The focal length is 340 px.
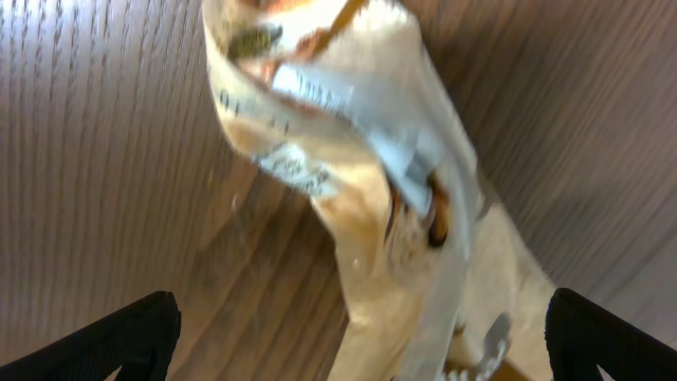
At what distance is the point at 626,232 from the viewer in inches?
6.85

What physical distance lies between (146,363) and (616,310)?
0.794 ft

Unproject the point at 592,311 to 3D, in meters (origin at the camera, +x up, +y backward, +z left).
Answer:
(-0.027, -0.075, -0.056)

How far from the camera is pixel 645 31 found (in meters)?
0.129

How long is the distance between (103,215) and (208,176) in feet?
0.136

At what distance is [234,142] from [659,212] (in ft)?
0.680

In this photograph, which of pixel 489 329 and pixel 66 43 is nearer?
pixel 66 43

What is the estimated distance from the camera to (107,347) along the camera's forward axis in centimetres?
6.9

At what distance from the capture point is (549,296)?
17.5 cm

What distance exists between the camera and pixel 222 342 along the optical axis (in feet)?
0.523

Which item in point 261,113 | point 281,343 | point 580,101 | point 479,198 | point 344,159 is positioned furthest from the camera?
point 281,343

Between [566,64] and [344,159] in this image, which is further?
[566,64]

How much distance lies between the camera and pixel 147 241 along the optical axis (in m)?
0.131

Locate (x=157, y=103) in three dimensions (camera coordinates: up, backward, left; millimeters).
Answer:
(29, -112, 60)

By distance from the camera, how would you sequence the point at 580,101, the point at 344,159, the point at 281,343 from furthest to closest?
the point at 281,343 > the point at 580,101 > the point at 344,159

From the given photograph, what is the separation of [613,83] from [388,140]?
127 millimetres

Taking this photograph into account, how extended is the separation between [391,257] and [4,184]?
0.426 feet

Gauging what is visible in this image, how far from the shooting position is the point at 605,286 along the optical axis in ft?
0.621

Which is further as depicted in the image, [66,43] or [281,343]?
[281,343]

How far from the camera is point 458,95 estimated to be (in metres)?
0.128

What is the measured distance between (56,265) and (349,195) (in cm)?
11.5

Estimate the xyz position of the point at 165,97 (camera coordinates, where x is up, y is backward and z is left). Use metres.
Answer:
(0.030, -0.111, 0.057)

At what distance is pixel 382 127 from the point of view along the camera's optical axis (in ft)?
0.213
